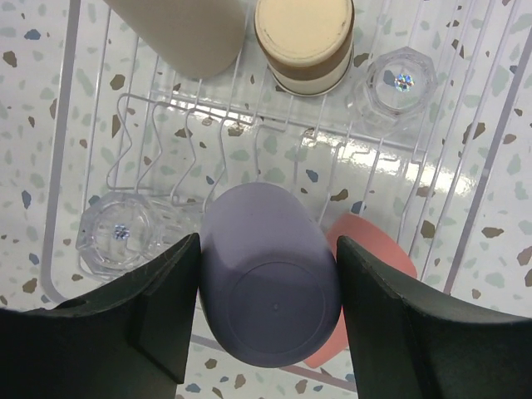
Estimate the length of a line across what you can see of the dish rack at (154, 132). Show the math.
Physical size ≈ 47.2 cm
Edge pixels: (51, 152), (496, 152)
Size in pixels = 496 − 51 = 445 px
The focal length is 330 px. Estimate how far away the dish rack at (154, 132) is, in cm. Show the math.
Depth = focal length × physical size ÷ size in pixels = 330 × 47.2 ÷ 445 = 35.0 cm
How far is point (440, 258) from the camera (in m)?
0.330
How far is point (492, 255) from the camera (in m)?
0.323
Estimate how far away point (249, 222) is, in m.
0.133
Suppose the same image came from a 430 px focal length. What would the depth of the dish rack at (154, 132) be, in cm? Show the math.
Depth = focal length × physical size ÷ size in pixels = 430 × 47.2 ÷ 445 = 45.6 cm
